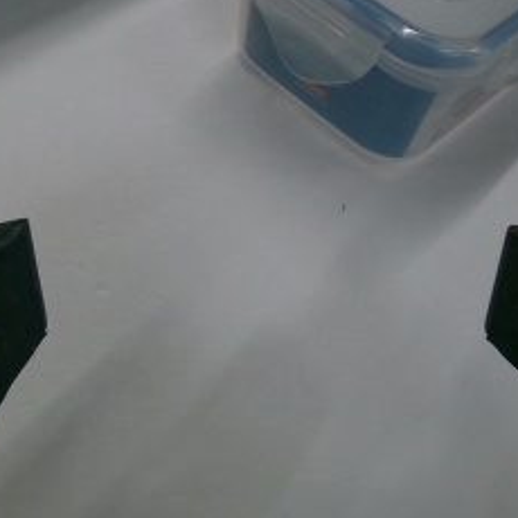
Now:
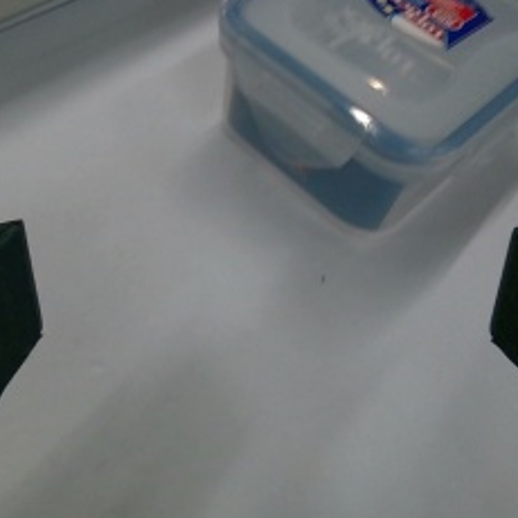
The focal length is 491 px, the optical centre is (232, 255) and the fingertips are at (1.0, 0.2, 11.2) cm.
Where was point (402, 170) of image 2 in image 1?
[431, 75]
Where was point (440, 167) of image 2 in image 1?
[474, 72]
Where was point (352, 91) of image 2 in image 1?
out of view
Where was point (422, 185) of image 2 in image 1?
[454, 100]
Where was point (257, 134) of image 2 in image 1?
[275, 56]
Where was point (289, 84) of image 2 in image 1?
out of view
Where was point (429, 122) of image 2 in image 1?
[462, 22]
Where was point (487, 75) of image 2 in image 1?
out of view
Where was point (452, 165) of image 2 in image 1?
[488, 71]
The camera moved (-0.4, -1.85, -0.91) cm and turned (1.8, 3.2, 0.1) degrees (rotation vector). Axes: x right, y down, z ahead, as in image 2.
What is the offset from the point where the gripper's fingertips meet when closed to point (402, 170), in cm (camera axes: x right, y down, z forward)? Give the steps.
Match in image 1: (431, 75)
Lens distortion: small
Corrected for the turn = (431, 75) rotated by (-1.8, -3.2, -0.1) degrees = (398, 95)
Shift in y = 95 - 170 = -75 px
Pixels from centre = 95 - 255 = -160 px
Depth = (focal length * move down - pixels from centre * move ahead) / shift = (491 * (-1.85) - (-160) * (-0.91)) / (-75) = (-908.35 - 145.6) / (-75) = -1053.95 / (-75) = 14.1 cm
Right of the camera = (x - centre x) * depth / focal length = (402 - 232) * 14.1 / 491 = 4.9 cm
Down from the camera = (y - centre y) * depth / focal length = (170 - 255) * 14.1 / 491 = -2.4 cm
Offset = (right, down, depth) - fingertips = (4.9, -2.4, 14.1) - (1.0, 0.2, 11.2) = (3.9, -2.6, 2.9) cm
Between the fingers? no
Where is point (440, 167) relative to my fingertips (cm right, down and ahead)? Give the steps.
Match in image 1: (474, 72)
Lens distortion: small
Corrected for the turn = (474, 72) rotated by (-1.8, -3.2, -0.1) degrees = (438, 93)
Shift in y = 93 - 167 = -74 px
Pixels from centre = 93 - 255 = -162 px
Depth = (focal length * move down - pixels from centre * move ahead) / shift = (491 * (-1.85) - (-162) * (-0.91)) / (-74) = (-908.35 - 147.42) / (-74) = -1055.77 / (-74) = 14.3 cm
Right of the camera = (x - centre x) * depth / focal length = (440 - 232) * 14.3 / 491 = 6.1 cm
Down from the camera = (y - centre y) * depth / focal length = (167 - 255) * 14.3 / 491 = -2.6 cm
Offset = (right, down, depth) - fingertips = (6.1, -2.6, 14.3) - (1.0, 0.2, 11.2) = (5.1, -2.8, 3.1) cm
Between the fingers? no
